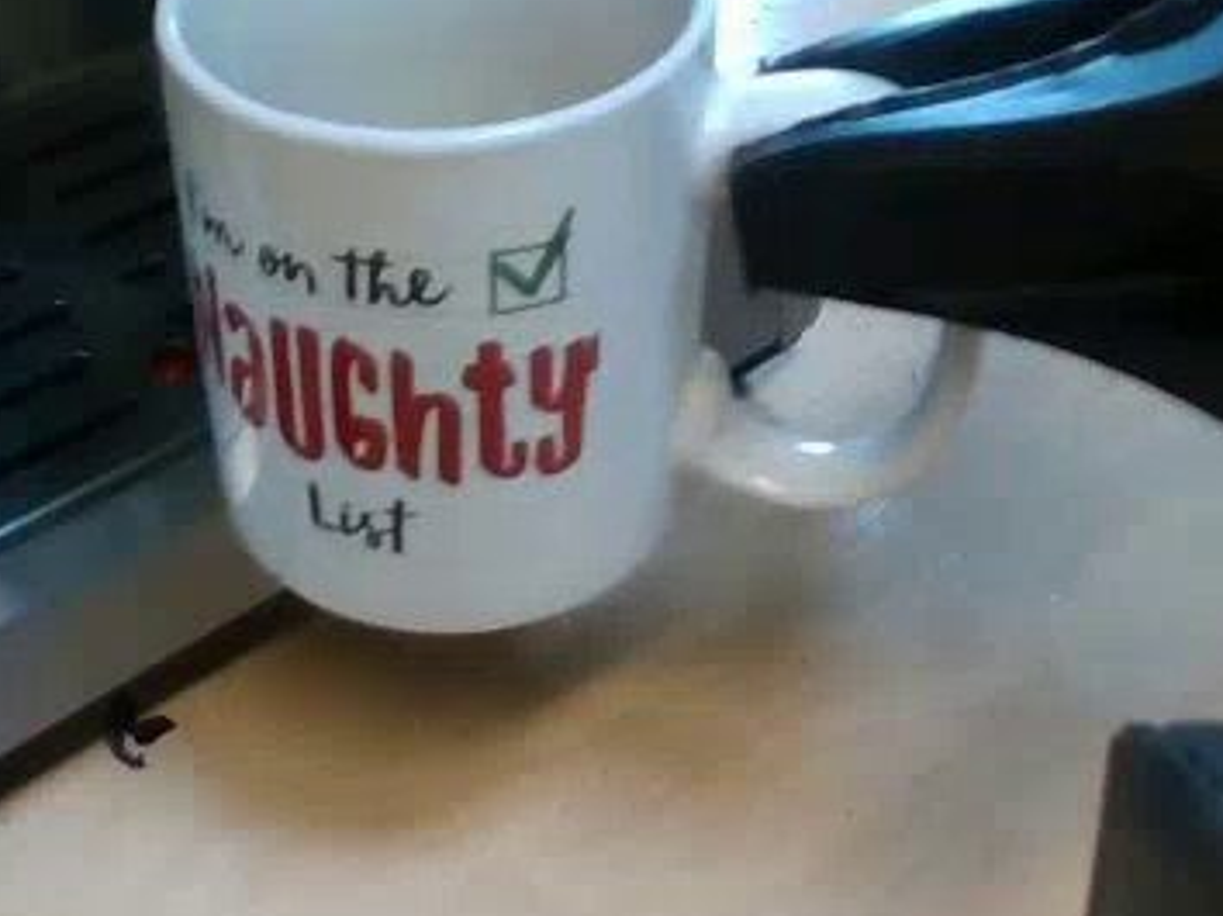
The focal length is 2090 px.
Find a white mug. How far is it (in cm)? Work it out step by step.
Position in the image: (402, 458)
Opposite edges: (167, 98), (697, 368)
Span in the image = √((697 - 167)² + (368 - 98)²) = 595 px
Actual span ≈ 9.1 cm
Depth = focal length × actual span / span in the image = 2090 × 9.1 / 595 = 32.0 cm
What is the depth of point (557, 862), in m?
0.385
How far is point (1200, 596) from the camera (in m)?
0.447
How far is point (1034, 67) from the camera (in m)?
0.276
